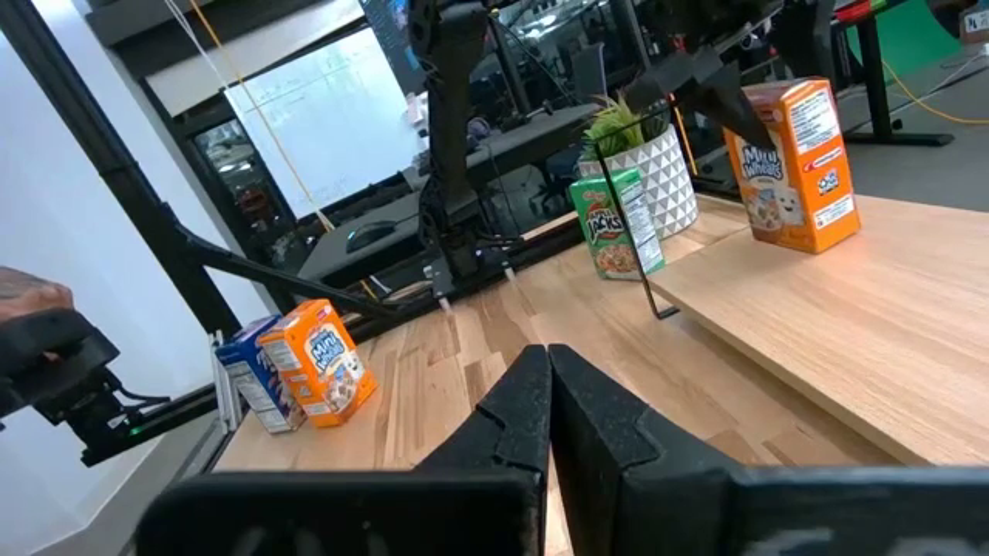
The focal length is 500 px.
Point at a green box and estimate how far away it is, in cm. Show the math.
Location: (609, 241)
Edge pixels: (603, 176), (632, 279)
Apparent span = sqrt((632 - 603)^2 + (279 - 176)^2) = 107 px
Real span ≈ 12.3 cm
Distance = focal length * real span / apparent span = 500 * 12.3 / 107 = 57.5 cm
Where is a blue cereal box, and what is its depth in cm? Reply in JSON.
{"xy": [252, 371], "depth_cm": 55.0}
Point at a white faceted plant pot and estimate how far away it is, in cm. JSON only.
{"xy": [657, 156], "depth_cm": 62.0}
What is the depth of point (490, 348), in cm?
57.8
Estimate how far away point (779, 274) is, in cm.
37.9
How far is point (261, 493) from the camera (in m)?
0.035
